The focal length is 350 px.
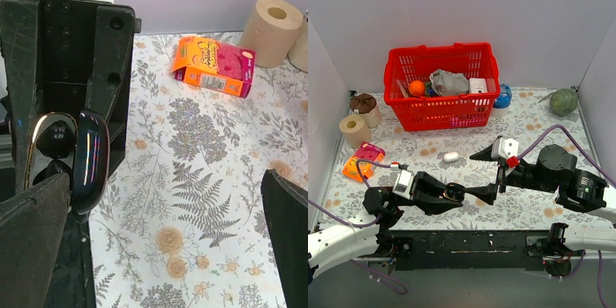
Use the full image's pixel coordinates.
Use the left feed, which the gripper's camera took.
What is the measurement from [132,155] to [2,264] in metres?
0.502

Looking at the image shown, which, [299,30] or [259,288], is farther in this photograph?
[299,30]

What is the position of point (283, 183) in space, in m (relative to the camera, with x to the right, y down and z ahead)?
(0.048, 0.011, 0.126)

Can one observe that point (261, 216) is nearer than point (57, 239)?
No

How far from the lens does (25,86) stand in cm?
19.4

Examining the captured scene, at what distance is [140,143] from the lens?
61.1cm

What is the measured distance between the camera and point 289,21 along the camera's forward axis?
67.2cm

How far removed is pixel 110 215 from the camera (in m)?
0.534

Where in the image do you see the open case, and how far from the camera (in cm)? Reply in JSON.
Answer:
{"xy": [87, 162], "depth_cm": 16.2}

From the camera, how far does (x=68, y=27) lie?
0.688 ft

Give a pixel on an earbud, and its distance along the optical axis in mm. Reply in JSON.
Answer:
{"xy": [56, 139], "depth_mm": 173}

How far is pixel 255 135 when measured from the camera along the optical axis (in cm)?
64.2

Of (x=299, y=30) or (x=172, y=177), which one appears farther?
(x=299, y=30)

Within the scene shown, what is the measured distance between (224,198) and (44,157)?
0.430 meters

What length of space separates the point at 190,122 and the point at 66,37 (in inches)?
17.70

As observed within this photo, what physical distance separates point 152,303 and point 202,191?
7.41 inches

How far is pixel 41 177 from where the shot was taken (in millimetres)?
177

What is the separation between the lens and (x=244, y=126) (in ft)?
2.138

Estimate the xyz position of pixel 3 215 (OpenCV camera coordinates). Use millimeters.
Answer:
(-41, 17, 97)
